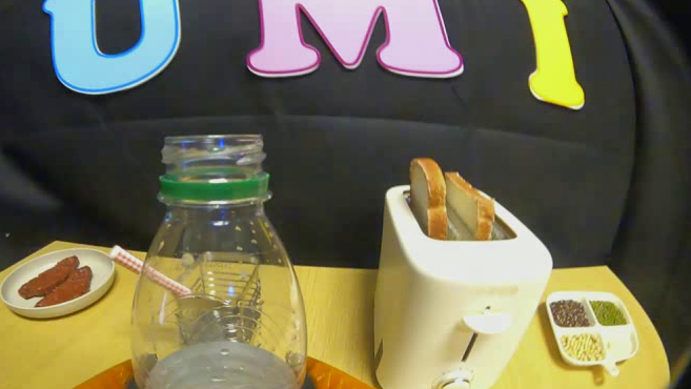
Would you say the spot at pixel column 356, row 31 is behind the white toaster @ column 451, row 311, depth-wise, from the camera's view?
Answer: Yes.
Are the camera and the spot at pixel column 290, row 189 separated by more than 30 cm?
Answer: Yes.
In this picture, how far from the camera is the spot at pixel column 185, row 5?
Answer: 45.8 cm.
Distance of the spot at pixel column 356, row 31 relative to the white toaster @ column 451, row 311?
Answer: 46.3 cm.
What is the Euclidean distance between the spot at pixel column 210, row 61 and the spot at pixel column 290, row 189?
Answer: 27.2 cm.
